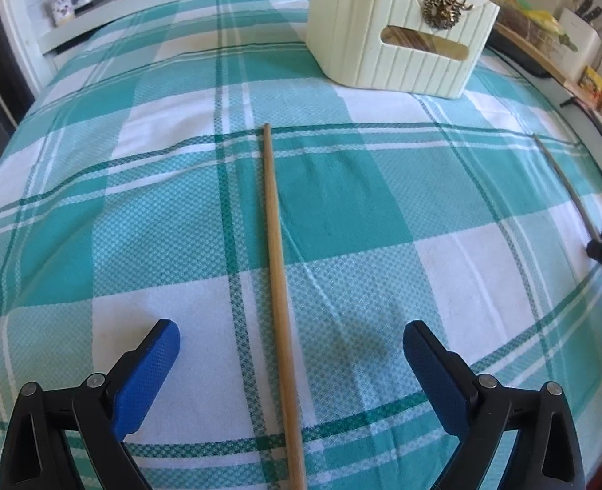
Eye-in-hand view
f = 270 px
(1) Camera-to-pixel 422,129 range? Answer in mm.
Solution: 188 mm
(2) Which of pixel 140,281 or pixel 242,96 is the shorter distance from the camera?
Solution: pixel 140,281
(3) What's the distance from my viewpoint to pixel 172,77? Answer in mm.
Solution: 201 mm
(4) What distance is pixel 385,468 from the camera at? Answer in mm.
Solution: 86 mm
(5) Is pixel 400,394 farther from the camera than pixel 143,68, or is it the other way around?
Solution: pixel 143,68
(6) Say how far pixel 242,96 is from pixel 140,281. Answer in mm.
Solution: 154 mm
